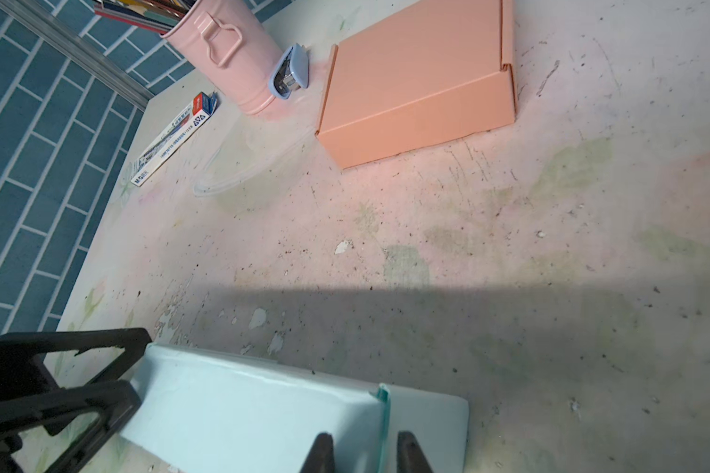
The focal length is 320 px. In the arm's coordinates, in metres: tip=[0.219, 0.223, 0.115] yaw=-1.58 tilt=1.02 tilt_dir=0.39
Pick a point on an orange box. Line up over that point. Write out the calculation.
Orange box: at (421, 76)
Going straight down, the gripper lands at: (361, 449)
Error right in the picture ≈ 0.014 m
Error up in the picture ≈ 0.217 m
Picture right, in the arm's axes = (cos(yaw), sin(yaw)) = (cos(-1.58), sin(-1.58)) = (-0.009, -1.000)
Picture up, in the arm's axes = (-sin(yaw), cos(yaw)) = (1.000, -0.009)
Move = error right · picture right + error up · picture up = 0.014 · (-0.009, -1.000) + 0.217 · (1.000, -0.009) = (0.217, -0.016) m
Goal = tip + move = (0.219, 0.223) + (0.217, -0.016) = (0.436, 0.207) m
Distance to move = √(0.217² + (-0.016)²) = 0.218 m
Lined up before the move (within 0.02 m)? 0.218 ≥ 0.02, so no
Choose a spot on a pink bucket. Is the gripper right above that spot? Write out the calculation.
Pink bucket: at (219, 36)
Going straight down, the gripper lands at: (361, 449)
Error right in the picture ≈ -0.185 m
Error up in the picture ≈ 0.367 m
Picture right, in the arm's axes = (cos(yaw), sin(yaw)) = (cos(-1.58), sin(-1.58)) = (-0.009, -1.000)
Picture up, in the arm's axes = (-sin(yaw), cos(yaw)) = (1.000, -0.009)
Move = error right · picture right + error up · picture up = -0.185 · (-0.009, -1.000) + 0.367 · (1.000, -0.009) = (0.369, 0.182) m
Goal = tip + move = (0.219, 0.223) + (0.369, 0.182) = (0.588, 0.405) m
Distance to move = √(0.369² + 0.182²) = 0.411 m
Lined up (within 0.02 m)? 0.411 ≥ 0.02, so no
